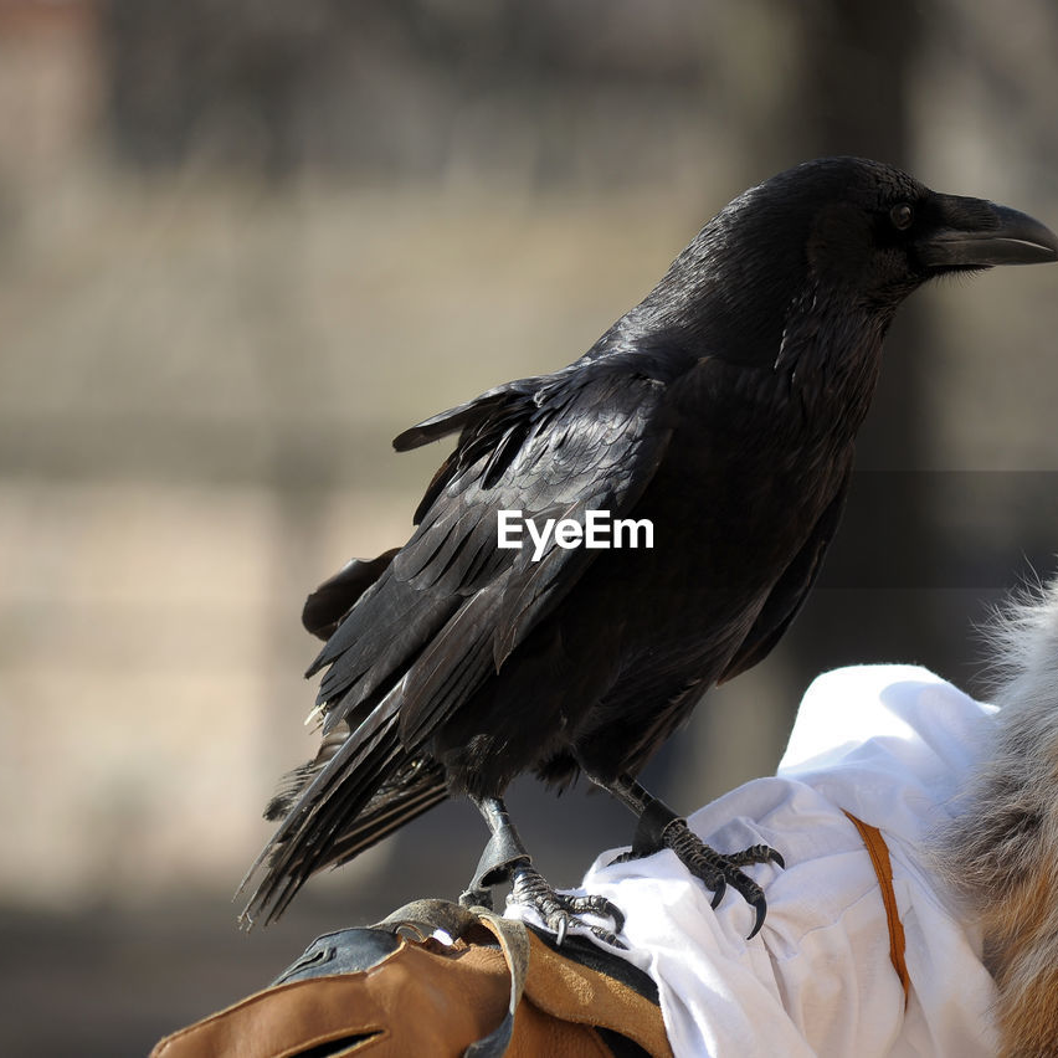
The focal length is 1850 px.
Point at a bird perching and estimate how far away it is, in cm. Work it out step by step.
Position in the image: (652, 456)
Endpoints: (271, 920), (919, 189)
Apparent size = sqrt((919 - 271)^2 + (920 - 189)^2) = 977 px
Actual size ≈ 54.1 cm
Distance = focal length * actual size / apparent size = 1850 * 54.1 / 977 = 102.4 cm
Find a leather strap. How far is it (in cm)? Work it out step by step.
Position in the image: (887, 898)
Endpoints: (857, 817), (907, 1007)
Apparent size = sqrt((907 - 857)^2 + (1007 - 817)^2) = 196 px
Actual size ≈ 9.3 cm
Distance = focal length * actual size / apparent size = 1850 * 9.3 / 196 = 87.8 cm
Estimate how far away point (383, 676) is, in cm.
100.6
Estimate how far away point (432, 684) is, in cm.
99.0
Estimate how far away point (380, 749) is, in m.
0.989
